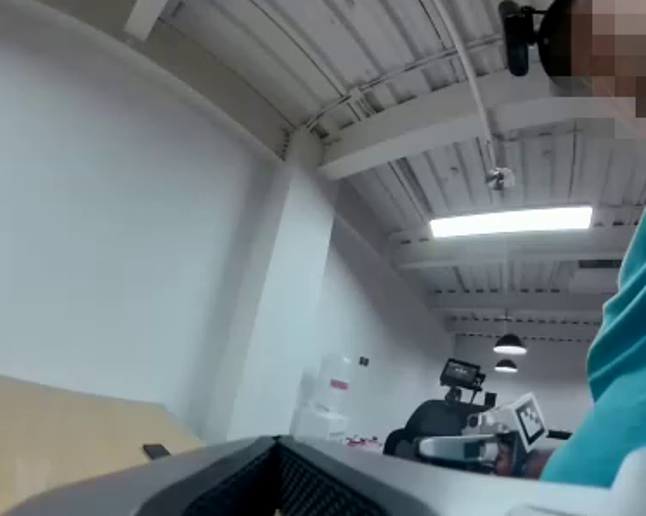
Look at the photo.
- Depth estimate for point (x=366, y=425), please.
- Maybe 111.2 inches.
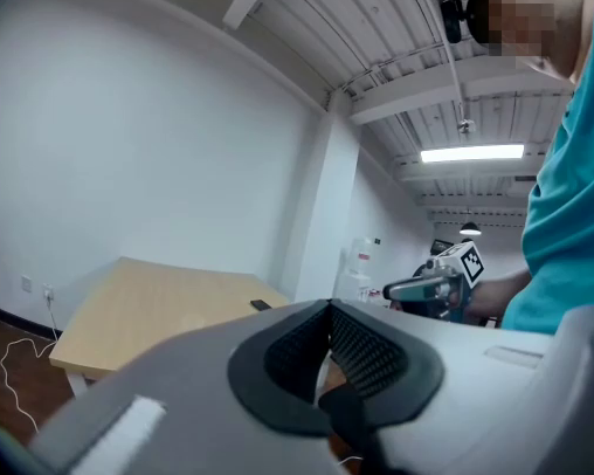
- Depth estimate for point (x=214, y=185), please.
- Maybe 49.6 inches.
